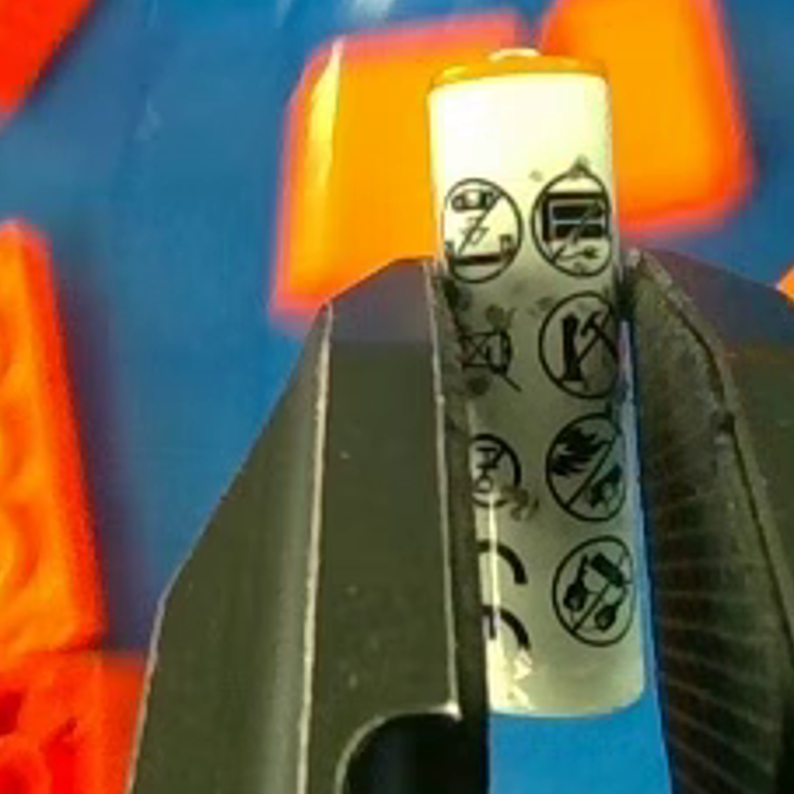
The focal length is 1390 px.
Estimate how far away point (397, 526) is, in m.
0.07
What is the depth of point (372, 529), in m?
0.07
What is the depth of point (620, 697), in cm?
9.6
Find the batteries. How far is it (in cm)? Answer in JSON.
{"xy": [533, 410], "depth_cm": 9.7}
